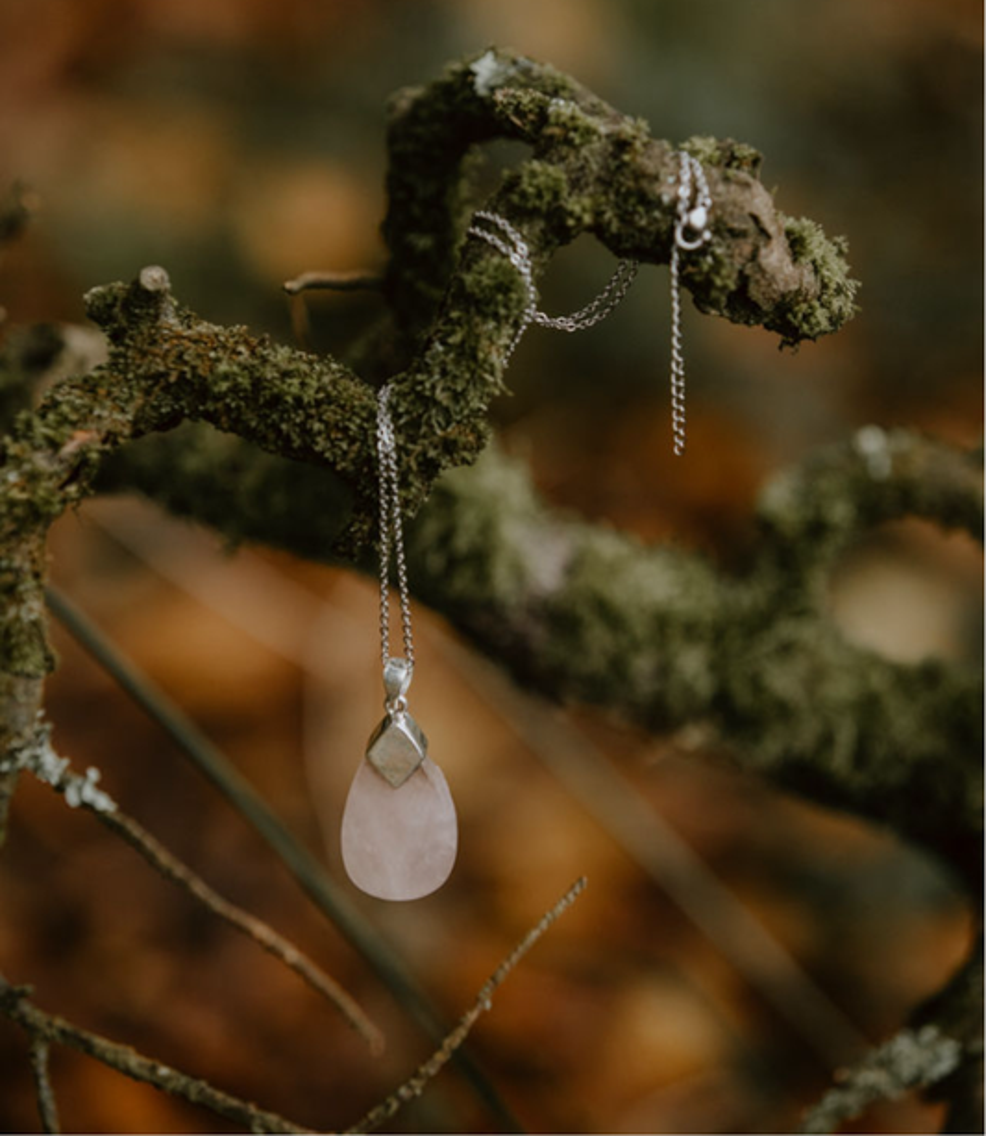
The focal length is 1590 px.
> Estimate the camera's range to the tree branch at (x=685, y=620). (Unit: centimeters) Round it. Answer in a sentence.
The tree branch at (x=685, y=620) has a depth from the camera of 33 centimeters.
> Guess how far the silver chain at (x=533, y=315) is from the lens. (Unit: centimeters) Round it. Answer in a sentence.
In this image, the depth of the silver chain at (x=533, y=315) is roughly 22 centimeters.
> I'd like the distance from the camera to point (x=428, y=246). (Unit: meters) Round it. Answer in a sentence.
From the lens, point (x=428, y=246) is about 0.26 meters away.
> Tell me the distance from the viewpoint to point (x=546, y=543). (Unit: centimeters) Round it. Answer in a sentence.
In this image, the depth of point (x=546, y=543) is roughly 33 centimeters.
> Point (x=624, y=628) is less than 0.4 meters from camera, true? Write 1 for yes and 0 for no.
1
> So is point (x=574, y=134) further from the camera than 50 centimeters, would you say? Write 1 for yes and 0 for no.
0
